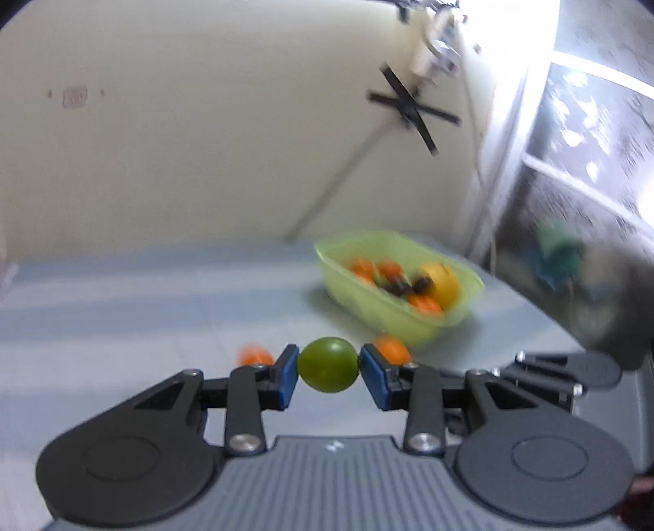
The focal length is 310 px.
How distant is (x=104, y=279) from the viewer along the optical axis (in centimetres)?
28.4

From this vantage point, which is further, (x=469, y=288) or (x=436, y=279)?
(x=469, y=288)

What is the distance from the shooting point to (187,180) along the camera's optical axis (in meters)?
0.35

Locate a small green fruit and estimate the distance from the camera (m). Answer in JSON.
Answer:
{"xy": [328, 364], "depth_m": 0.132}

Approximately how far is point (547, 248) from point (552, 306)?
0.13 meters

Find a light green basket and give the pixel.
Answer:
(458, 316)

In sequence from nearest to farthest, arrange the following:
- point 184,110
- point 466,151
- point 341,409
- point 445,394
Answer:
point 445,394 → point 341,409 → point 184,110 → point 466,151

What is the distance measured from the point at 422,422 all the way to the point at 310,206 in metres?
0.44

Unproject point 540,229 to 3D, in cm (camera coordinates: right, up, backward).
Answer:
(45.3, 11.3, -55.0)

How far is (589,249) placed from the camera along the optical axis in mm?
456

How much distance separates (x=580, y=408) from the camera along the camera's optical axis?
0.11 metres

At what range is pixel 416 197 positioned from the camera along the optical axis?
579 mm

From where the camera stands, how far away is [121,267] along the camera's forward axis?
12.39 inches

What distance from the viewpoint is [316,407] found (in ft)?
0.72

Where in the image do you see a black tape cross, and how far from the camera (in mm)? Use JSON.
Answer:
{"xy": [413, 107], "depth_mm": 446}

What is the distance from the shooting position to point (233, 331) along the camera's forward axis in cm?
27.1

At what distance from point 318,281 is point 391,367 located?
27.5cm

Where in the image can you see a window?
[592,134]

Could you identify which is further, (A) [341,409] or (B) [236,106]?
(B) [236,106]

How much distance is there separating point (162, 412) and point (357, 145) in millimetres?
467

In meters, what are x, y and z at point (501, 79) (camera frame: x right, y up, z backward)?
(0.377, 0.453, -0.494)
